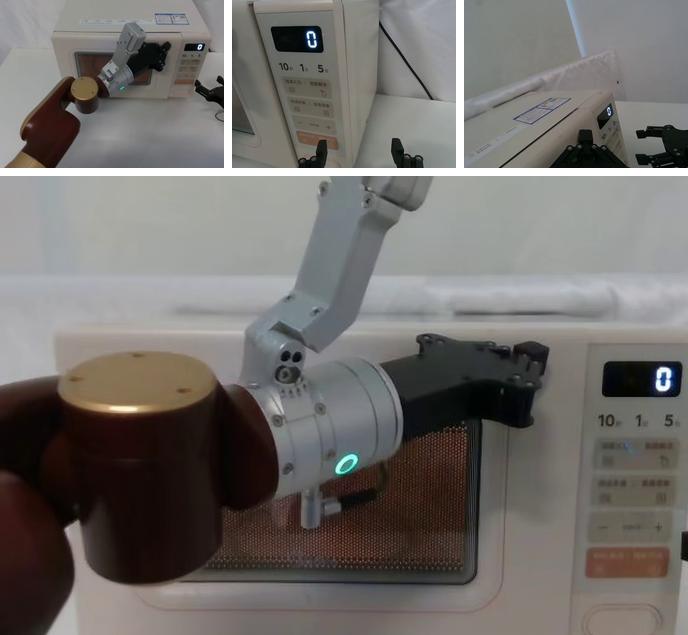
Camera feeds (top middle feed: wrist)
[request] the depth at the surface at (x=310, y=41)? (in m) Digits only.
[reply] 0.155
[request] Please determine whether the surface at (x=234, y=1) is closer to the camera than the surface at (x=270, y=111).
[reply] Yes
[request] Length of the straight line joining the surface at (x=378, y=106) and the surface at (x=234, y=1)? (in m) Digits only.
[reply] 0.358
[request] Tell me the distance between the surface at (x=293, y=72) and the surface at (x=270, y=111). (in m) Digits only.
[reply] 0.078
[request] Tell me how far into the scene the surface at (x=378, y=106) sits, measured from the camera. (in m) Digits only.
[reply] 0.431
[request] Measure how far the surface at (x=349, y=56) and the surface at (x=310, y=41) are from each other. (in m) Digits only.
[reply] 0.042
